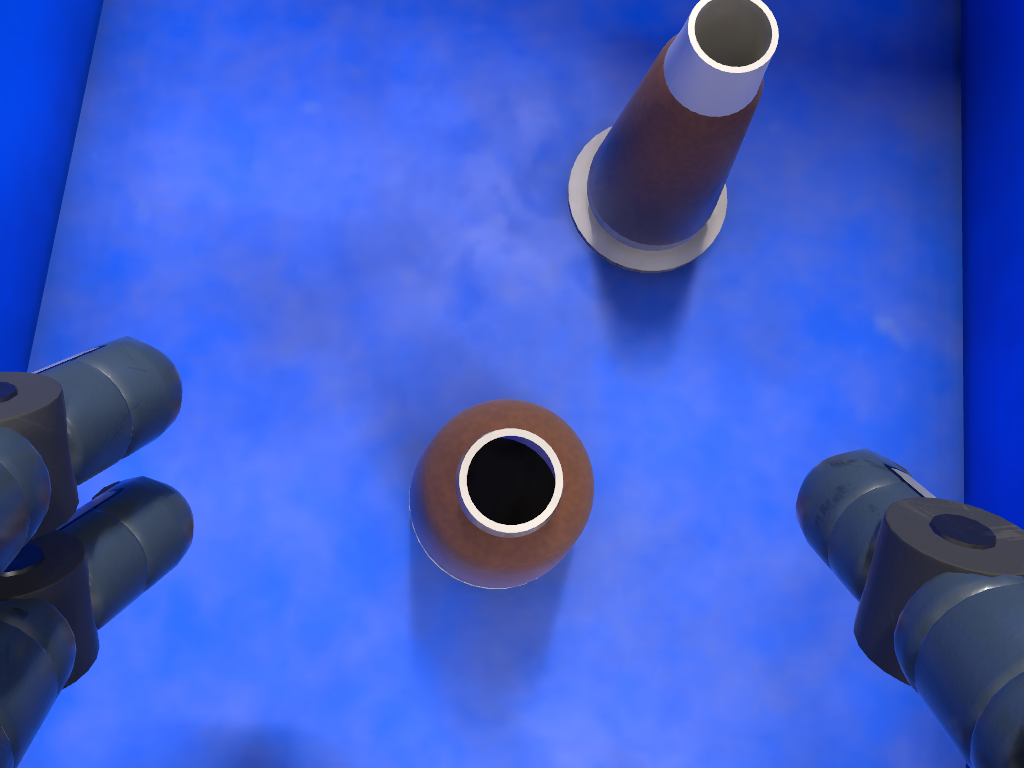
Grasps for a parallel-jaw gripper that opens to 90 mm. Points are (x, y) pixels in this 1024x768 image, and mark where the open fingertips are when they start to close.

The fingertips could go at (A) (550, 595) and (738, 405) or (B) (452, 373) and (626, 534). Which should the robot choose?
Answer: B

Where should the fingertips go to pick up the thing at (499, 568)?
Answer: [[411, 417], [597, 564]]

